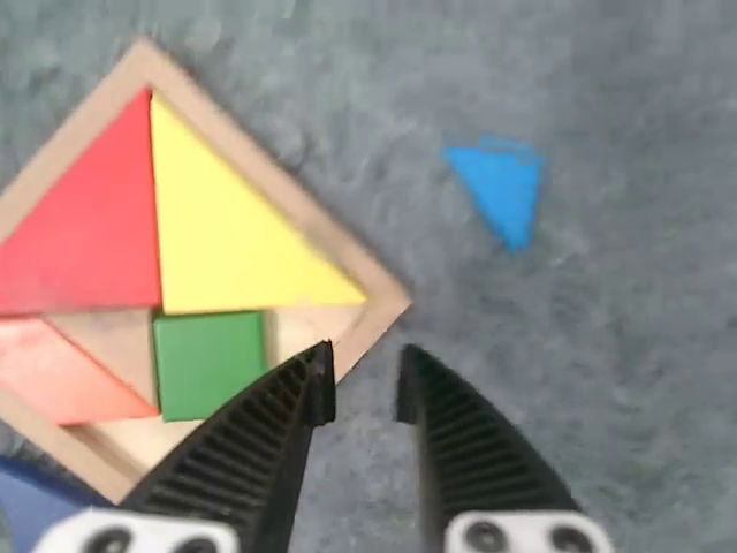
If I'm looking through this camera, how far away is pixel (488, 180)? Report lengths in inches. 7.3 in
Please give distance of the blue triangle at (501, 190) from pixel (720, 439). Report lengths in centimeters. 13.6 cm
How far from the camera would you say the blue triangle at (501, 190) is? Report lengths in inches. 7.3 in
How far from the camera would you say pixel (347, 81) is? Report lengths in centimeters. 18.2 cm
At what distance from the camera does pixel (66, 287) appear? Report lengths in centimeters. 17.4 cm
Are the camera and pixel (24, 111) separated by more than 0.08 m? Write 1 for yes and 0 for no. 1
